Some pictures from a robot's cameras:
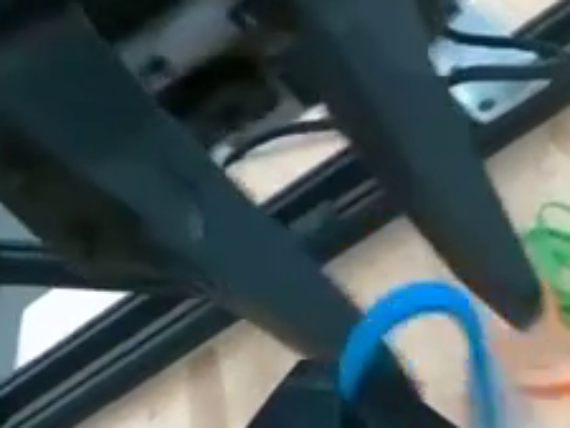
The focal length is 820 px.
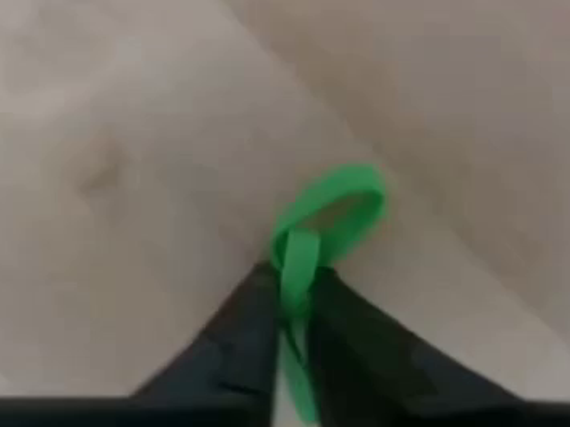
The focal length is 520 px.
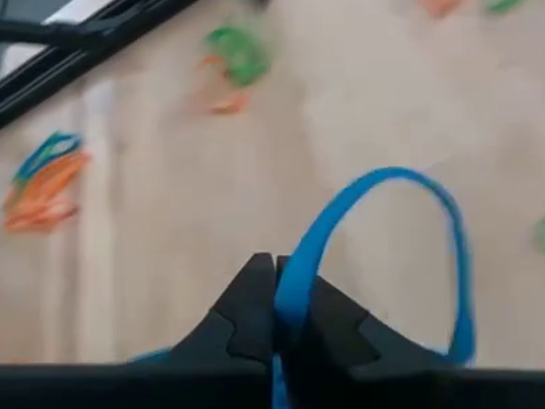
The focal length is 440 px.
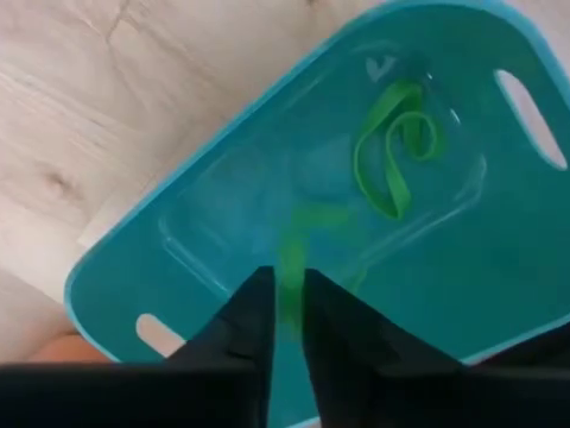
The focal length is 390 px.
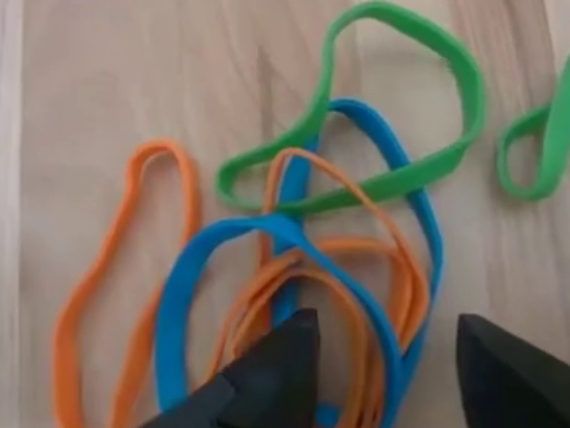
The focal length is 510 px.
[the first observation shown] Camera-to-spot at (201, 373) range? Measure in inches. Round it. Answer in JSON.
{"estimate_in": 20}
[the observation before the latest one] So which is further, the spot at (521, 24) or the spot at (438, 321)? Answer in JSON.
{"estimate": "spot at (438, 321)"}
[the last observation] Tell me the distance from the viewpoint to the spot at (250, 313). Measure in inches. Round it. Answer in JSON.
{"estimate_in": 5}
